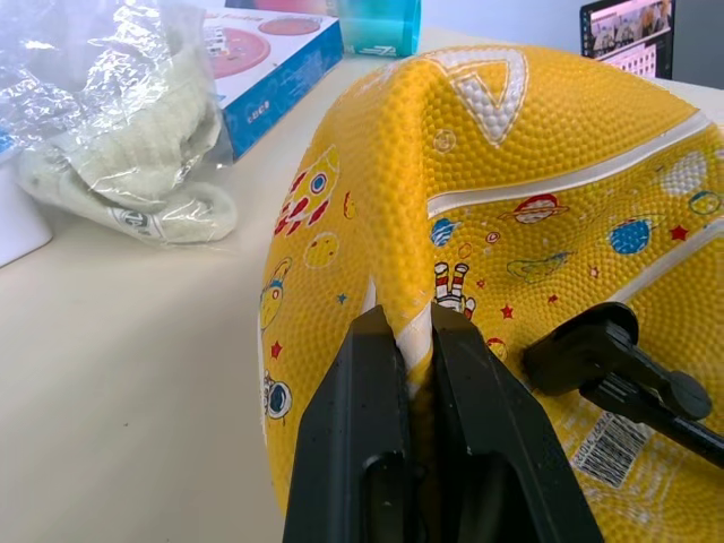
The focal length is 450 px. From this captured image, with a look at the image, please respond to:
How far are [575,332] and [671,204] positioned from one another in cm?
5.4

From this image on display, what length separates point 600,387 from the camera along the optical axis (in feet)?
0.44

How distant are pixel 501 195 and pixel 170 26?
24.5 centimetres

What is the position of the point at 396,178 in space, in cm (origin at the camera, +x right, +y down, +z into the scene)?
(0.6, -1.6, 7.7)

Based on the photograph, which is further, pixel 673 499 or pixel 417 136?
pixel 673 499

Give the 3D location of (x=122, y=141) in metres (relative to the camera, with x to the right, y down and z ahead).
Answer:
(-0.129, -0.068, 0.240)

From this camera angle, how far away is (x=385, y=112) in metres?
0.08

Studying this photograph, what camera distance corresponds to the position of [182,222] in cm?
27.0

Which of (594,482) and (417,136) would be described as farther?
(594,482)

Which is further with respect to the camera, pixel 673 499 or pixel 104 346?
pixel 104 346

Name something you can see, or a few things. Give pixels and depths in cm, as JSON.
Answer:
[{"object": "ball", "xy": [475, 170], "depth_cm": 10.7}]

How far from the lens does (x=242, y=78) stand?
350 mm

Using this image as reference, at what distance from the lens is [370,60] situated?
1.628ft

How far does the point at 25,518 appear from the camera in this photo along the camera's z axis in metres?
0.17

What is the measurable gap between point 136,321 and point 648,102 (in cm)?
24.3

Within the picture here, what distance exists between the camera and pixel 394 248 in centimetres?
7.4

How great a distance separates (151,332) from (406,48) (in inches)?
15.97

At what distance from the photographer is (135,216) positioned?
256mm
